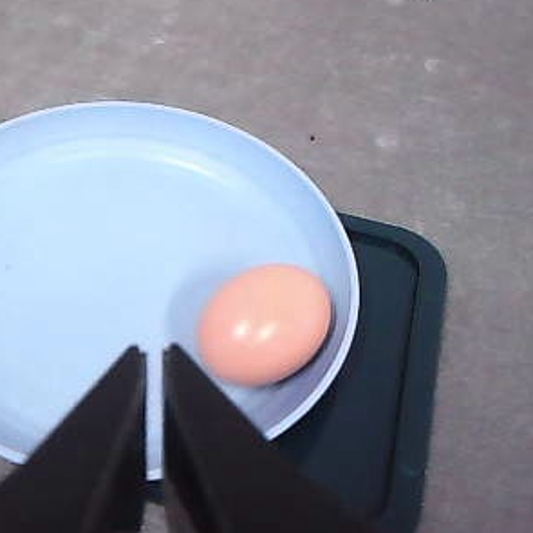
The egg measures 5.0 cm across.
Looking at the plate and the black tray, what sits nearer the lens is the black tray.
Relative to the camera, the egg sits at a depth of 31.1 cm.
